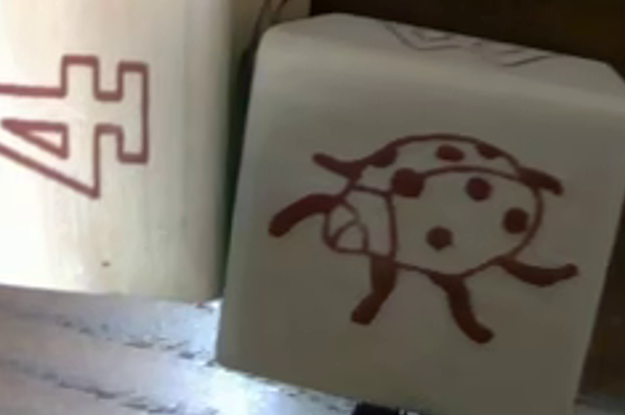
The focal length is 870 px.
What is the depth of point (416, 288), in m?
0.07
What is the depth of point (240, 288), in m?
0.07
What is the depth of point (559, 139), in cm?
6.5
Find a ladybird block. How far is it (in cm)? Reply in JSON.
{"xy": [429, 224], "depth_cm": 6.8}
